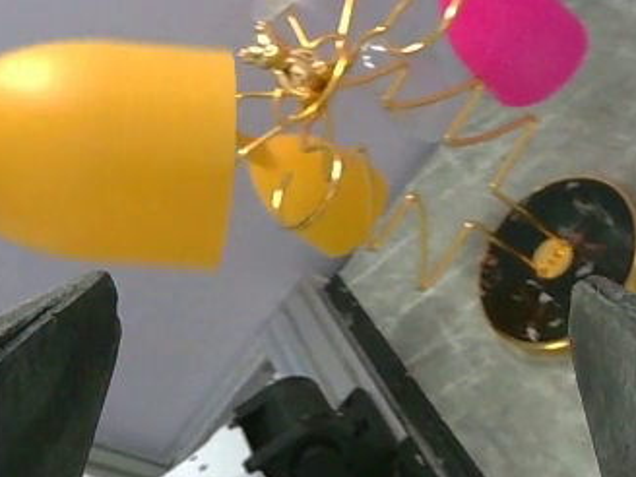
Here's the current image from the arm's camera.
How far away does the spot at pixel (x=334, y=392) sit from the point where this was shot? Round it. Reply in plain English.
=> About 77 cm from the camera.
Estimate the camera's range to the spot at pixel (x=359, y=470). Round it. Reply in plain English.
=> Roughly 61 cm from the viewpoint.
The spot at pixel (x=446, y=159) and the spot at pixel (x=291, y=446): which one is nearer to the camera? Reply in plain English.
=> The spot at pixel (x=291, y=446) is in front.
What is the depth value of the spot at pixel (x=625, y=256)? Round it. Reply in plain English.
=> The camera is 56 cm from the spot at pixel (x=625, y=256).
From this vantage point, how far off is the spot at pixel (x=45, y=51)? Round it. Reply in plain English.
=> Maybe 25 cm.
